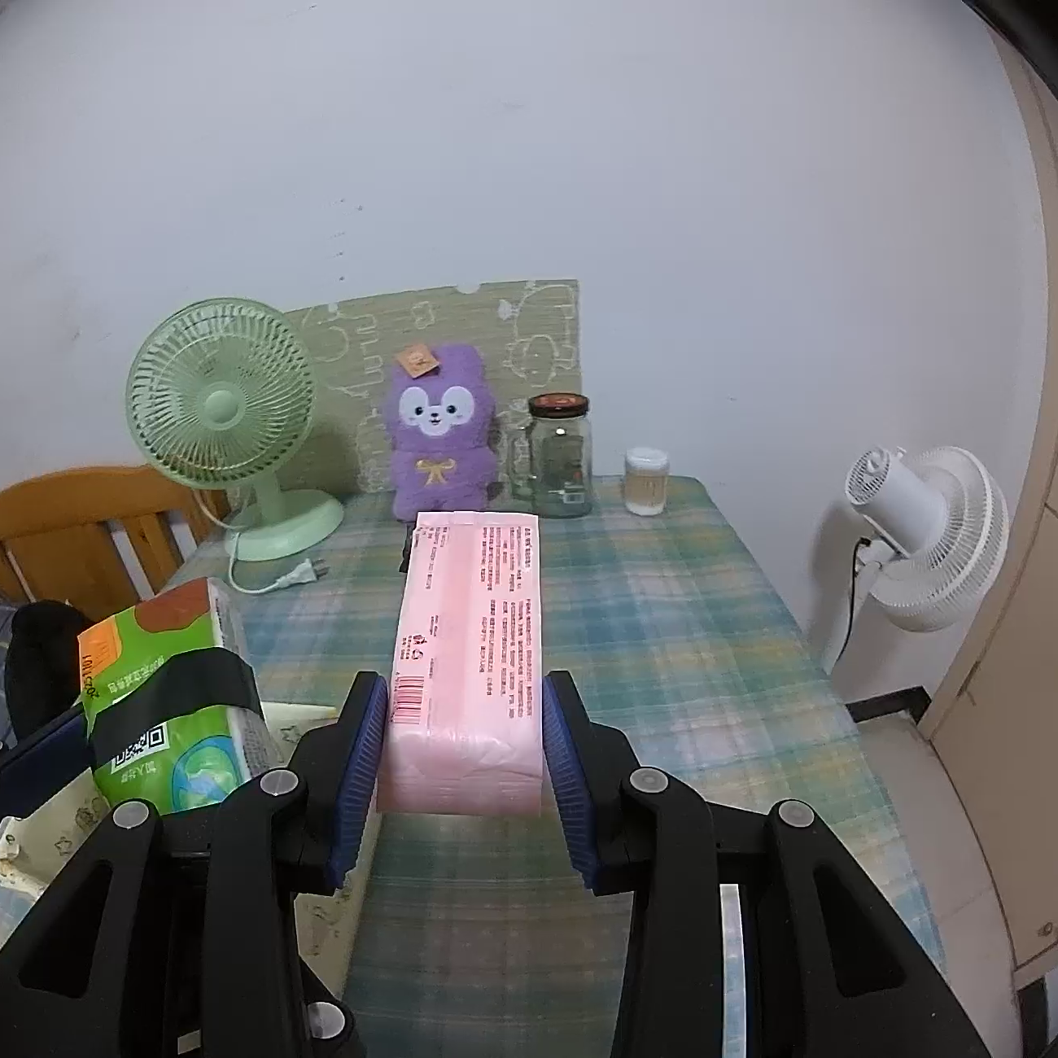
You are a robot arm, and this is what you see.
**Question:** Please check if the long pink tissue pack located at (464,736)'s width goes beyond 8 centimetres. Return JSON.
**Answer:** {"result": false}

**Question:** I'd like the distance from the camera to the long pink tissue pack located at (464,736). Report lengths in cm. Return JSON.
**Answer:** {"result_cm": 11.2}

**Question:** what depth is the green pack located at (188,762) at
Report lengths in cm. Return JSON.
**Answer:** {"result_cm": 9.6}

